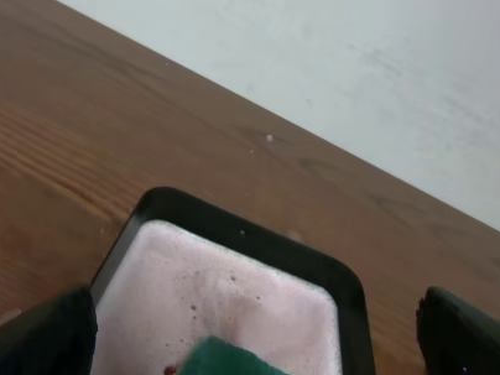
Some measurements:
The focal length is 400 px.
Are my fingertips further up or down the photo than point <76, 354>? up
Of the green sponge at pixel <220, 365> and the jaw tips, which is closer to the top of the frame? the jaw tips
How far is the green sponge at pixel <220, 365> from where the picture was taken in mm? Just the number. 225
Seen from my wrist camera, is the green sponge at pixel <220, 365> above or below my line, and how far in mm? down: 129
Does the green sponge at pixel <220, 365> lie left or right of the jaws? left
